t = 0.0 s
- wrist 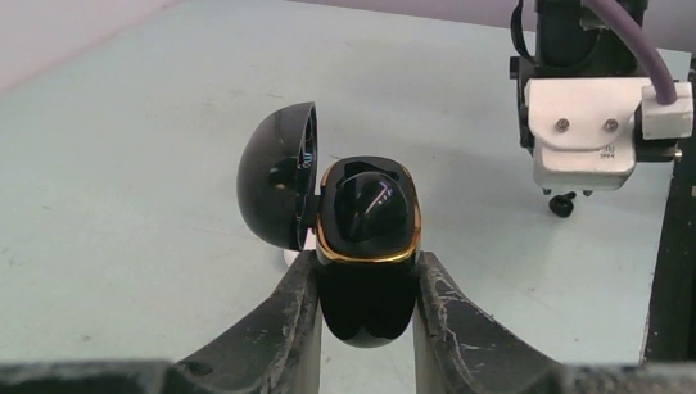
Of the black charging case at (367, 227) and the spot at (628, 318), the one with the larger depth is the spot at (628, 318).
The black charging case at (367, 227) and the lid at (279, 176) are 2.1 centimetres apart.
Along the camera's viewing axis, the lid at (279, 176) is 11.0 centimetres out.
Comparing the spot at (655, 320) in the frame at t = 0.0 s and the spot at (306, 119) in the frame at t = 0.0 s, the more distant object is the spot at (655, 320) in the frame at t = 0.0 s.
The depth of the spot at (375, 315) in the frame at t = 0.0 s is 11.5 centimetres.
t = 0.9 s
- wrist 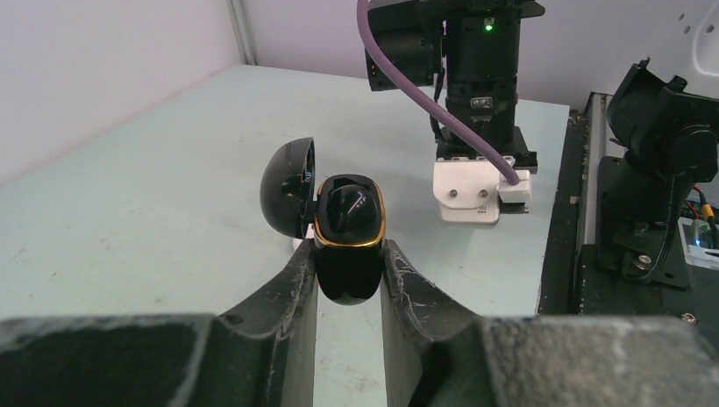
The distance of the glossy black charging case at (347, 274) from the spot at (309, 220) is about 2.0 centimetres.
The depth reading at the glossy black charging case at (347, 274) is 11.4 centimetres.
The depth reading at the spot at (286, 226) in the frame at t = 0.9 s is 10.7 centimetres.
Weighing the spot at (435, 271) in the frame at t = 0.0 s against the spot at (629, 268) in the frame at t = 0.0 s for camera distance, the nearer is the spot at (435, 271) in the frame at t = 0.0 s.
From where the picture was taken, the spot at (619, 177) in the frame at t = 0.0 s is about 23.2 centimetres away.
